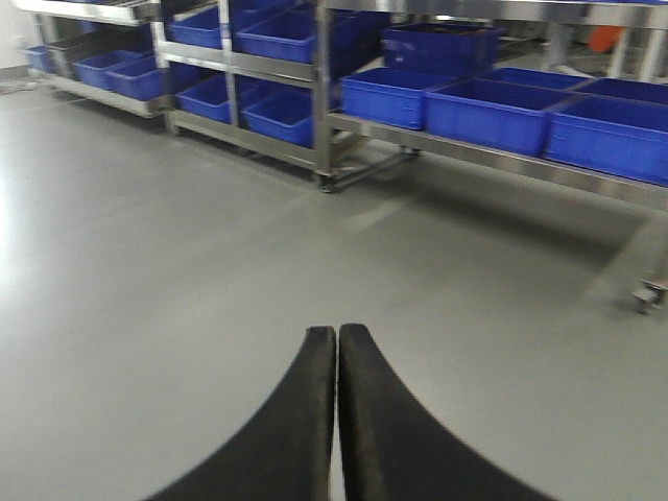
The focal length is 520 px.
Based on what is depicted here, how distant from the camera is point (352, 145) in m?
2.618

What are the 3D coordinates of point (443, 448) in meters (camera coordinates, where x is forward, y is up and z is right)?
(0.070, -0.029, 0.015)

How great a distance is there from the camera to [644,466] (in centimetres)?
112.9

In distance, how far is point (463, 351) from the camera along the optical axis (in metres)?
1.473

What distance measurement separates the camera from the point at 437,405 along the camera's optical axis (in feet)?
4.245

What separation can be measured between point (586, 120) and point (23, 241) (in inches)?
84.51

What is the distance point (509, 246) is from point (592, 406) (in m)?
0.805

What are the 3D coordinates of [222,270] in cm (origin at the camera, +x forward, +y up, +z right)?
(187.7, -13.9, -39.6)

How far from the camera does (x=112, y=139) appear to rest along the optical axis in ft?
10.769

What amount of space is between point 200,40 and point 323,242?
1.492 metres

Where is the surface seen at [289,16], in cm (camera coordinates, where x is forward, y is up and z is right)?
(273.3, 114.1, -22.2)

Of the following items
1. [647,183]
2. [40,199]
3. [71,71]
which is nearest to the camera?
[647,183]

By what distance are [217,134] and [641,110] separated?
7.005ft

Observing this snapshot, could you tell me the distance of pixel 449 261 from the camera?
1910mm

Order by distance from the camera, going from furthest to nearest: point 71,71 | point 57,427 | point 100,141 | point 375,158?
1. point 71,71
2. point 100,141
3. point 375,158
4. point 57,427

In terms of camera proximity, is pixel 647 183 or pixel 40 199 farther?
pixel 40 199

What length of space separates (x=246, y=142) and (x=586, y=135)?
5.786 ft

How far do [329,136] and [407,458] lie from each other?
7.825 ft

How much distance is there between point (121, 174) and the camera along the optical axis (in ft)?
8.997

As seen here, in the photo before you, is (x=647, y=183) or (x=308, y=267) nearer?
(x=647, y=183)

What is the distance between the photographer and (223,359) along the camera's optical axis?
145.5cm

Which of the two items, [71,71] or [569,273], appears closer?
[569,273]

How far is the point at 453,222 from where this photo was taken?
218.8cm
